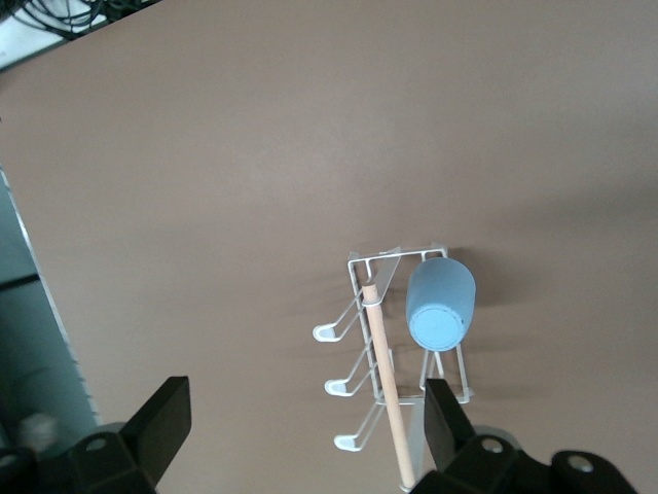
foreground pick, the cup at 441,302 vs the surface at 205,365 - the cup at 441,302
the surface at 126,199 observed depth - 65.5 centimetres
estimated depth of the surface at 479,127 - 47.6 centimetres
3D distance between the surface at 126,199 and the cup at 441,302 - 53.9 centimetres
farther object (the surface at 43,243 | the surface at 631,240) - the surface at 43,243
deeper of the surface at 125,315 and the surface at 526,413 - the surface at 125,315
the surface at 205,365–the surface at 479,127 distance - 57.6 centimetres
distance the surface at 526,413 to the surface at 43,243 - 86.4 centimetres
